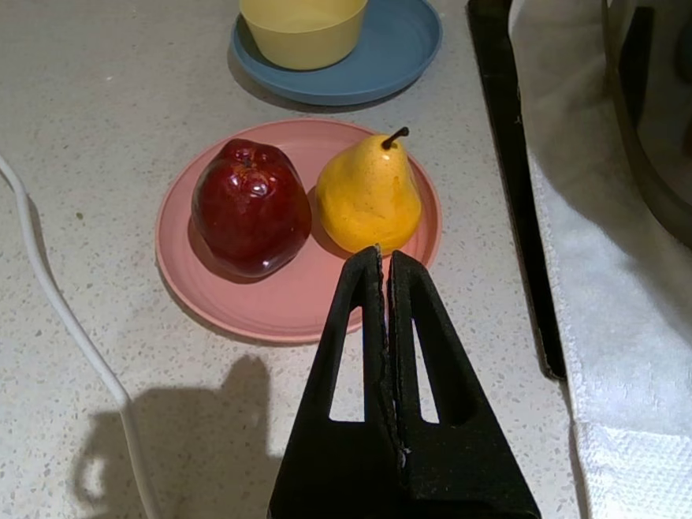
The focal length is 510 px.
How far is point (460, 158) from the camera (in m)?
0.404
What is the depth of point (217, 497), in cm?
27.9
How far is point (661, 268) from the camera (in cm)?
33.7
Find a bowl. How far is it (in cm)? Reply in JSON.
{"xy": [286, 38], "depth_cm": 42.8}
